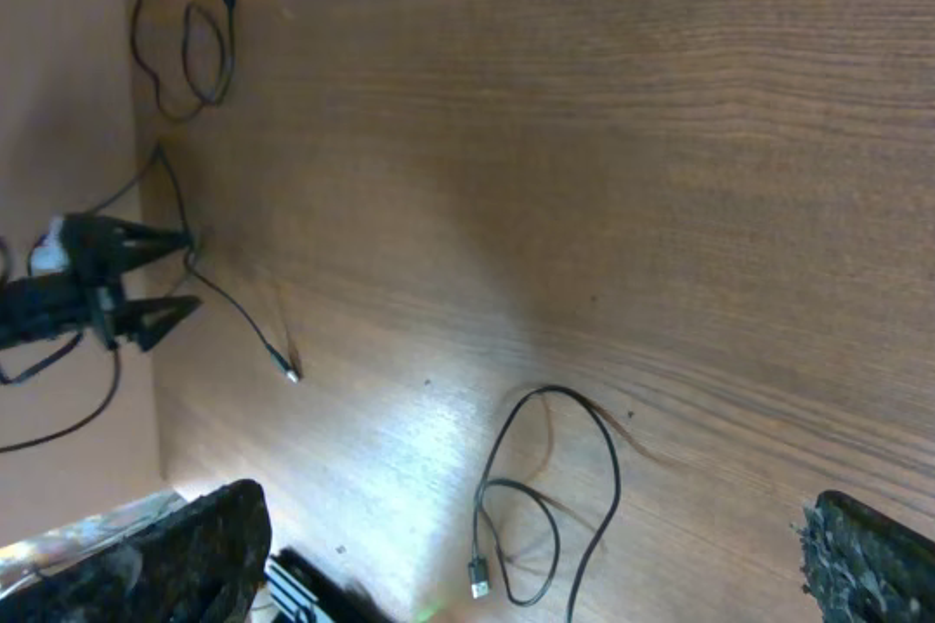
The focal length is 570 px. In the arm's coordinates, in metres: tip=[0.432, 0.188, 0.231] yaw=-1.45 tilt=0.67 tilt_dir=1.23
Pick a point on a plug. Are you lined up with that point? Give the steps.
Plug: at (476, 568)
Spot straight below the gripper: (815, 324)
Offset right in the picture ≈ -0.236 m
Offset up in the picture ≈ -0.227 m
Picture right, in the arm's axes = (cos(yaw), sin(yaw)) = (cos(-1.45), sin(-1.45)) = (0.121, -0.993)
Picture up, in the arm's axes = (-sin(yaw), cos(yaw)) = (0.993, 0.121)
Move = offset right · picture right + offset up · picture up = -0.236 · (0.121, -0.993) + (-0.227) · (0.993, 0.121) = (-0.254, 0.207) m
Target = tip + move = (0.432, 0.188) + (-0.254, 0.207) = (0.178, 0.395) m
Length of the move = √((-0.254)² + 0.207²) = 0.328 m
Lined up (within 0.02 m)? 0.328 ≥ 0.02, so no
